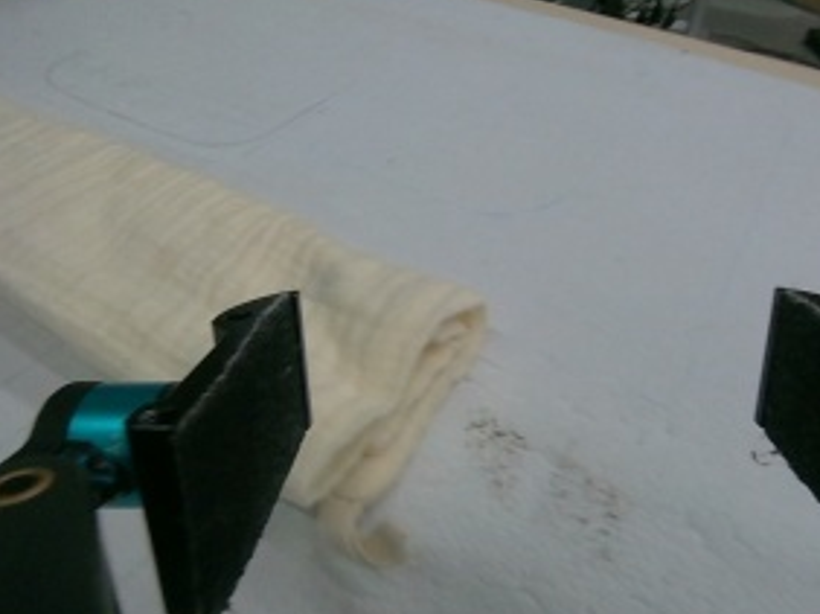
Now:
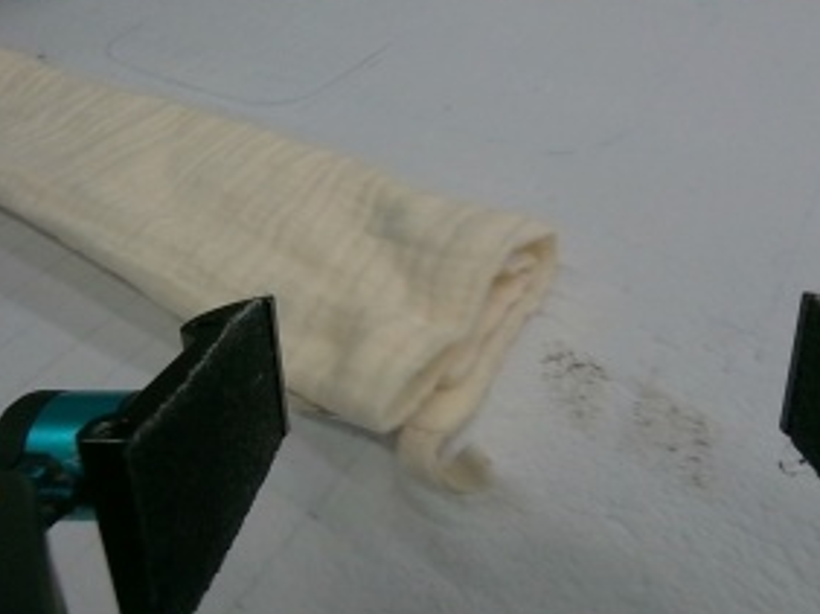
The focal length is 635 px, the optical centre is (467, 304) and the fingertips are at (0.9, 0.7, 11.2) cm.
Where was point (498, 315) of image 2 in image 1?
[426, 382]
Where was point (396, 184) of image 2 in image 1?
[333, 246]
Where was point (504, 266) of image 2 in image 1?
[434, 335]
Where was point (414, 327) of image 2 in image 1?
[343, 398]
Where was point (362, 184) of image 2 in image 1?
[299, 244]
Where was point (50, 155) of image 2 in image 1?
out of view
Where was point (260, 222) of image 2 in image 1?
[195, 279]
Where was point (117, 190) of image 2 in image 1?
[52, 238]
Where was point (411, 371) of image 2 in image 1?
[338, 444]
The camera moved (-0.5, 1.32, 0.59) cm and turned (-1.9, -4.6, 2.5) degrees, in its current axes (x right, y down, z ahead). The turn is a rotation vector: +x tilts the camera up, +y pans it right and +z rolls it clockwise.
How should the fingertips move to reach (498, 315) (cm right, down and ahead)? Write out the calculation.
Same point in image 1: (426, 382)
Lens distortion: small
With the camera's turn undone = (426, 382) rotated by (1.9, 4.6, -2.5) degrees = (480, 361)
Shift in y = 361 - 315 = 46 px
Pixels from centre = 361 - 304 = 57 px
Depth = (focal length * move down - pixels from centre * move ahead) / shift = (635 * 1.32 - 57 * 0.59) / 46 = (838.2 - 33.63) / 46 = 804.57 / 46 = 17.5 cm
Right of the camera = (x - centre x) * depth / focal length = (498 - 467) * 17.5 / 635 = 0.9 cm
Down from the camera = (y - centre y) * depth / focal length = (315 - 304) * 17.5 / 635 = 0.3 cm
Offset = (right, down, depth) - fingertips = (0.9, 0.3, 17.5) - (0.9, 0.7, 11.2) = (0.0, -0.4, 6.3) cm
If I closed now, would that point be between the fingertips? no
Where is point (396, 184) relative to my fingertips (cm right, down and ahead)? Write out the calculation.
Same point in image 1: (333, 246)
Lens distortion: small
With the camera's turn undone = (333, 246) rotated by (1.9, 4.6, -2.5) degrees = (382, 230)
Shift in y = 230 - 184 = 46 px
Pixels from centre = 230 - 304 = -74 px
Depth = (focal length * move down - pixels from centre * move ahead) / shift = (635 * 1.32 - (-74) * 0.59) / 46 = (838.2 - (-43.66)) / 46 = 881.86 / 46 = 19.2 cm
Right of the camera = (x - centre x) * depth / focal length = (396 - 467) * 19.2 / 635 = -2.1 cm
Down from the camera = (y - centre y) * depth / focal length = (184 - 304) * 19.2 / 635 = -3.6 cm
Offset = (right, down, depth) - fingertips = (-2.1, -3.6, 19.2) - (0.9, 0.7, 11.2) = (-3.0, -4.3, 8.0) cm
If I closed now, would that point be between the fingertips? no
